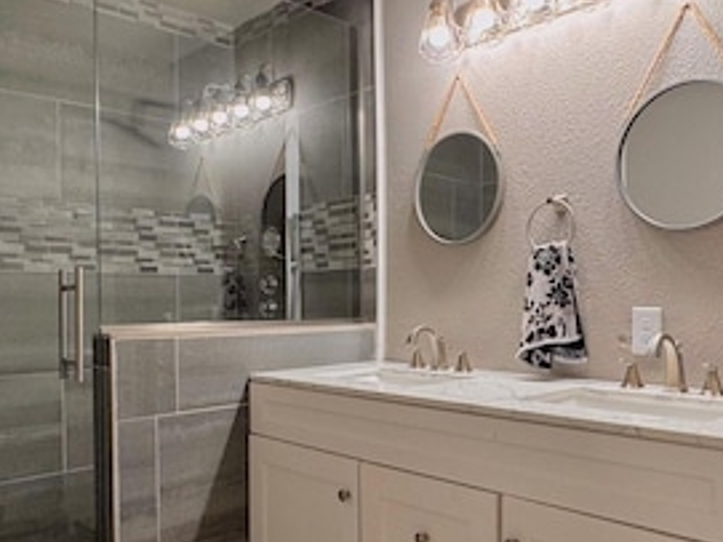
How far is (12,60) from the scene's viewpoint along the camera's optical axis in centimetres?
267

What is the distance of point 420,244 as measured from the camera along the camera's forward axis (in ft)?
8.13

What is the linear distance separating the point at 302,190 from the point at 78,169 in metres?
0.83

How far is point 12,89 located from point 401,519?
6.71ft

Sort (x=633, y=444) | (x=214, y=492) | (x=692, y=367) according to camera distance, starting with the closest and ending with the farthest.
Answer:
(x=633, y=444) < (x=692, y=367) < (x=214, y=492)

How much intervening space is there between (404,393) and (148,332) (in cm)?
82

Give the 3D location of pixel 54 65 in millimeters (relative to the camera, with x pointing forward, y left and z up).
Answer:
(2741, 1099, 730)

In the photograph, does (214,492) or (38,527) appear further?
(38,527)

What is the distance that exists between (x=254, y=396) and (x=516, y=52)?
128cm

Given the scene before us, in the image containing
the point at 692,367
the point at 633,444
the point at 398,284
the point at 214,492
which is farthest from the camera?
the point at 398,284

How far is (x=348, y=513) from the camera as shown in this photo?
1.82m

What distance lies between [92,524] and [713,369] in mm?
1824

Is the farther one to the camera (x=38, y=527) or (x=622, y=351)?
(x=38, y=527)

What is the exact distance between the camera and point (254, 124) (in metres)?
2.72

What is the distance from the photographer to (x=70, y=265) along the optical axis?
8.78 ft

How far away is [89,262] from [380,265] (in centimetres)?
102

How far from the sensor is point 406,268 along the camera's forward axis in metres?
2.53

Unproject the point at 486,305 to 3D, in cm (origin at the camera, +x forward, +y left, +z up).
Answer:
(225, -40, -12)

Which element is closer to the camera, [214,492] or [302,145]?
[214,492]

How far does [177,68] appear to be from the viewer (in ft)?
8.79

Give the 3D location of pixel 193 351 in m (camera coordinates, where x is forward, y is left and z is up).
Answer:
(2.12, 0.48, -0.24)

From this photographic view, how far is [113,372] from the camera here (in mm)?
1972

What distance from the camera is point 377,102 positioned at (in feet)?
8.69
